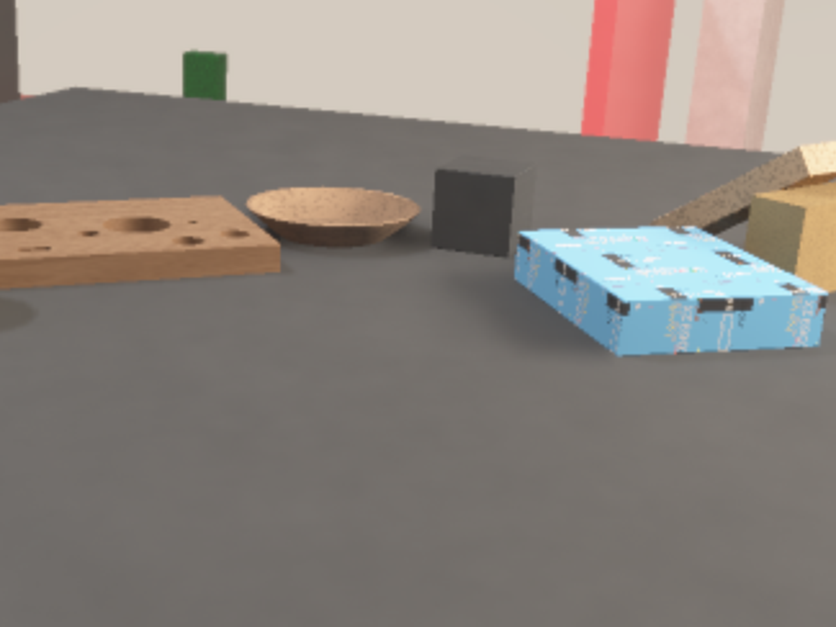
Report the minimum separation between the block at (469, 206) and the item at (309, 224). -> 0.012 meters
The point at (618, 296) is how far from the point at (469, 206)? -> 0.216 meters
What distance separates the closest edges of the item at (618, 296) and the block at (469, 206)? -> 0.051 meters
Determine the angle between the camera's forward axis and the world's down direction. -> 73 deg
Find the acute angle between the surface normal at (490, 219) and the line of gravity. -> 90 deg
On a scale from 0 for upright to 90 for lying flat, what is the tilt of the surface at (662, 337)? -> 0 deg
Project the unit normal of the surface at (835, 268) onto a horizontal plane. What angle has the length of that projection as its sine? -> 90 deg
